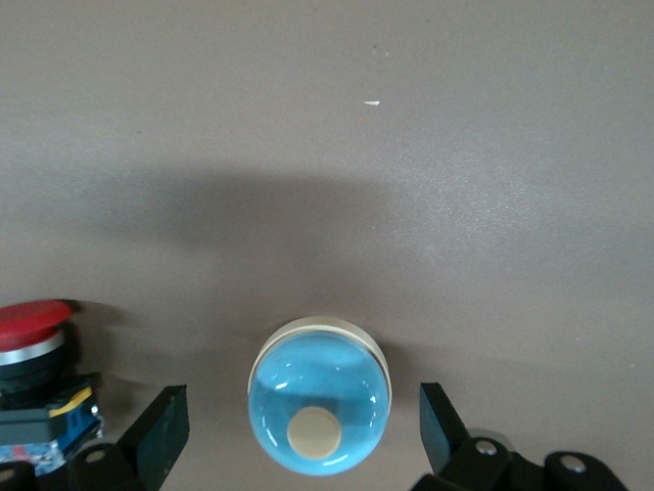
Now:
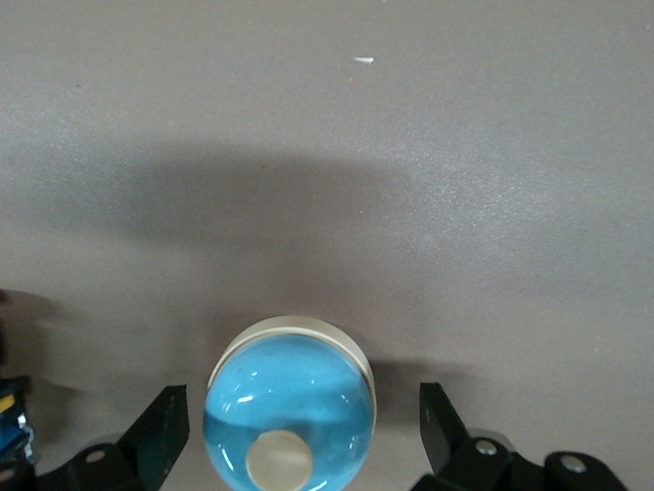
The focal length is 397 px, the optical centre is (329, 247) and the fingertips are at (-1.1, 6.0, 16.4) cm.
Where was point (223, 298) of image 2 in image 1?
[259, 302]
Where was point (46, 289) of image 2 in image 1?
[112, 299]
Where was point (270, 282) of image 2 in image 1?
[298, 288]
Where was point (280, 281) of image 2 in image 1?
[307, 287]
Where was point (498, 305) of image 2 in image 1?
[491, 302]
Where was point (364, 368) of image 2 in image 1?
[380, 358]
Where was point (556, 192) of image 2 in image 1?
[536, 206]
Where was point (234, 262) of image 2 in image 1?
[267, 271]
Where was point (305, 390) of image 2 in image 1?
[331, 376]
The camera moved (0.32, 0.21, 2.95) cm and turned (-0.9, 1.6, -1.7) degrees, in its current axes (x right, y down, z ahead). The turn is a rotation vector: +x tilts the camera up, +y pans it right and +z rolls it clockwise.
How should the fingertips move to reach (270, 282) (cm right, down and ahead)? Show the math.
In image 1: (298, 288)
Lens distortion: small
Without the rotation = (298, 288) rotated by (0.9, -1.6, 1.7) degrees = (286, 281)
Parallax in x = 286 − 270 = 16 px
Pixels from centre = 286 − 329 = -43 px
Depth = (focal length × move right − pixels from centre × move ahead) ÷ parallax = (397 × 0.32 − (-43) × 2.95) ÷ 16 = (127.04 − (-126.85)) ÷ 16 = 253.89 ÷ 16 = 15.9 cm
Right of the camera = (x − centre x) × depth ÷ focal length = (270 − 329) × 15.9 ÷ 397 = -2.4 cm
Down from the camera = (y − centre y) × depth ÷ focal length = (282 − 247) × 15.9 ÷ 397 = 1.4 cm
Offset = (right, down, depth) − fingertips = (-2.4, 1.4, 15.9) − (-1.1, 6.0, 16.4) = (-1.3, -4.6, -0.5) cm
Between the fingers? no
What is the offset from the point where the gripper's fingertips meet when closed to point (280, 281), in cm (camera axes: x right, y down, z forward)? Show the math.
In image 1: (307, 287)
Lens distortion: small
Without the rotation = (307, 287) rotated by (0.9, -1.6, 1.7) degrees = (295, 280)
Parallax in x = 295 − 280 = 15 px
Pixels from centre = 295 − 329 = -34 px
Depth = (focal length × move right − pixels from centre × move ahead) ÷ parallax = (397 × 0.32 − (-34) × 2.95) ÷ 15 = (127.04 − (-100.3)) ÷ 15 = 227.34 ÷ 15 = 15.2 cm
Right of the camera = (x − centre x) × depth ÷ focal length = (280 − 329) × 15.2 ÷ 397 = -1.9 cm
Down from the camera = (y − centre y) × depth ÷ focal length = (281 − 247) × 15.2 ÷ 397 = 1.3 cm
Offset = (right, down, depth) − fingertips = (-1.9, 1.3, 15.2) − (-1.1, 6.0, 16.4) = (-0.8, -4.7, -1.2) cm
Between the fingers? no
